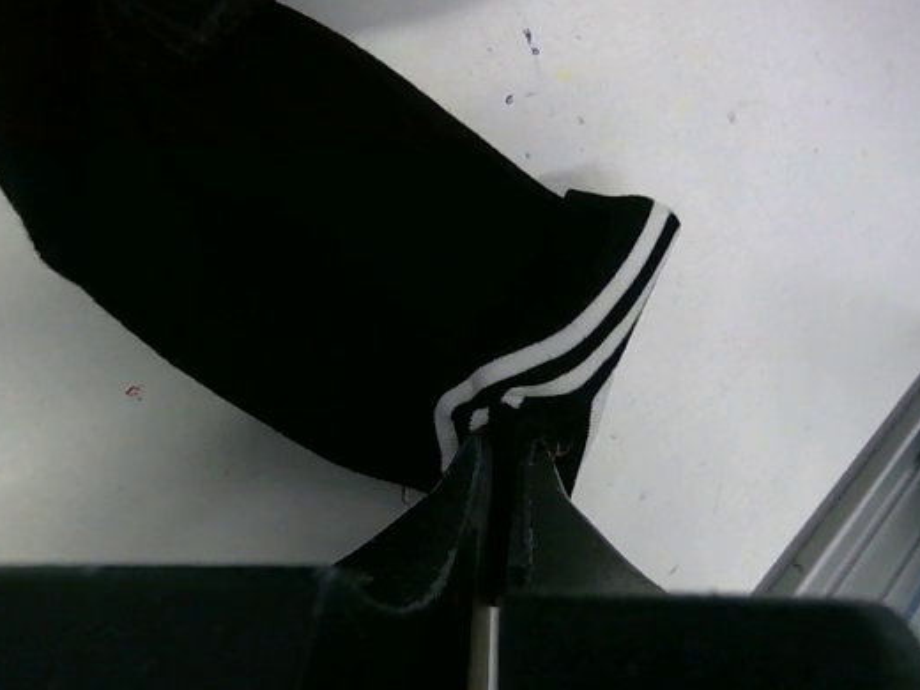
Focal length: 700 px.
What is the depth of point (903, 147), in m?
0.273
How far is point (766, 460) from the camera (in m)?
0.229
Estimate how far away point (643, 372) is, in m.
0.192
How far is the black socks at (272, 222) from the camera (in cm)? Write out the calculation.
True span ~ 7.3 cm
Endpoints: (164, 358), (393, 73)
Span in pixels = sqrt((393 - 164)**2 + (358 - 73)**2) = 366 px
Distance from the camera = focal length * true span / span in pixels = 700 * 7.3 / 366 = 14.0 cm
